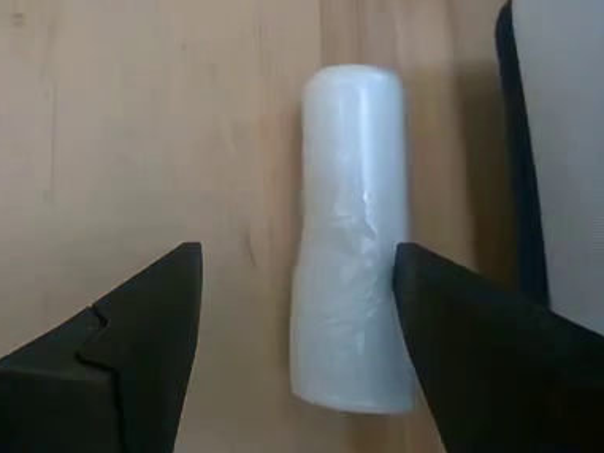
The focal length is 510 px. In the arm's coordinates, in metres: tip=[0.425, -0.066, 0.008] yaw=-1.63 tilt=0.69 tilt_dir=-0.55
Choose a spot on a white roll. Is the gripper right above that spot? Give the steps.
White roll: pixel (352, 374)
Where the gripper would land: (301, 262)
Offset right in the picture ~ 0.008 m
Offset up in the picture ~ -0.024 m
Picture right, in the arm's axes = (cos(yaw), sin(yaw)) = (cos(-1.63), sin(-1.63)) = (-0.059, -0.998)
Picture up, in the arm's axes = (-sin(yaw), cos(yaw)) = (0.998, -0.059)
Move = offset right * picture right + offset up * picture up = 0.008 * (-0.059, -0.998) + (-0.024) * (0.998, -0.059) = (-0.024, -0.007) m
Target = tip + move = (0.425, -0.066) + (-0.024, -0.007) = (0.401, -0.073) m
Length of the move = sqrt((-0.024)**2 + (-0.007)**2) = 0.025 m
Lined up (within 0.02 m)? 0.025 >= 0.02, so no
